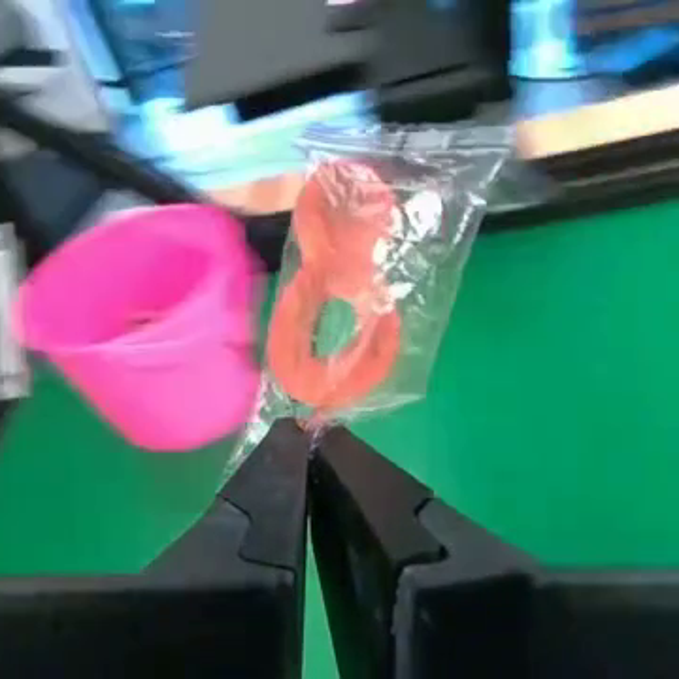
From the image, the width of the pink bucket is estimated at 5.7 inches.
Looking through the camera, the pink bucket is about 17.9 inches away.
